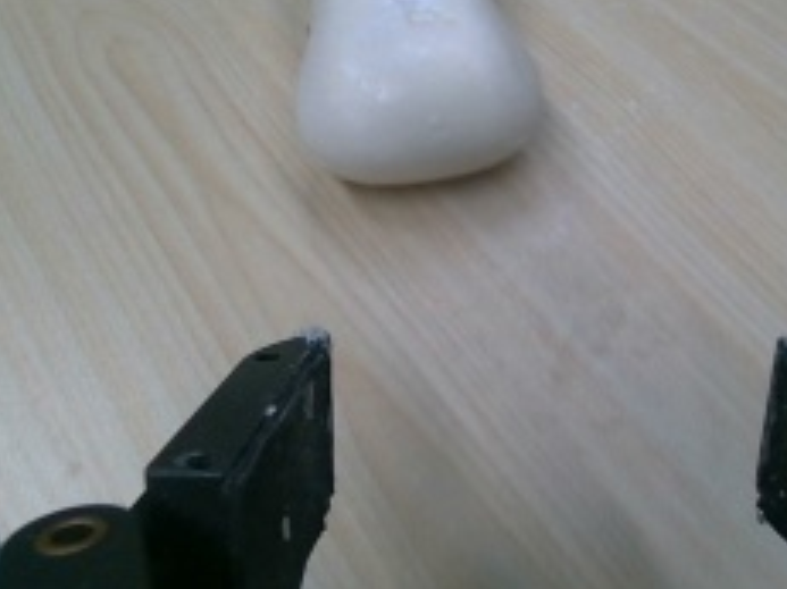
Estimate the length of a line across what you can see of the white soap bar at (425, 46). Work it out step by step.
Actual size: about 4.3 cm
Edges: (303, 56), (517, 40)
Size in the image = sqrt((517 - 303)^2 + (56 - 40)^2) = 215 px
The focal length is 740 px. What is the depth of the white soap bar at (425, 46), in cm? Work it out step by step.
Depth = focal length * actual size / size in the image = 740 * 4.3 / 215 = 14.8 cm
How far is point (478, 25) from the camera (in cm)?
14.4
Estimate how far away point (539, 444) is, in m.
0.142
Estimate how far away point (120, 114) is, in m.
0.174
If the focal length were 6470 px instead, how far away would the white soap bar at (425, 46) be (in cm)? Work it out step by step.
Depth = focal length * actual size / size in the image = 6470 * 4.3 / 215 = 129.4 cm
